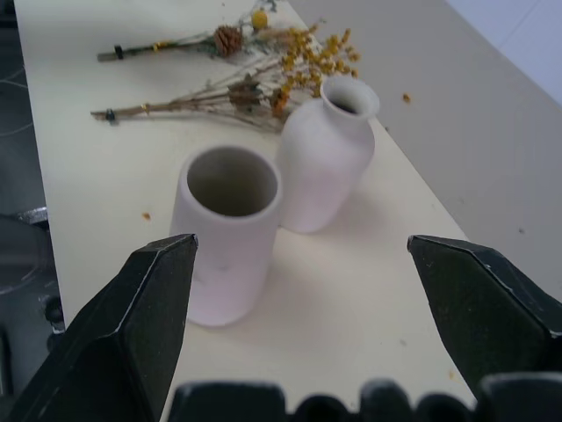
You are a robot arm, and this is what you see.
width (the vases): 6.4 cm
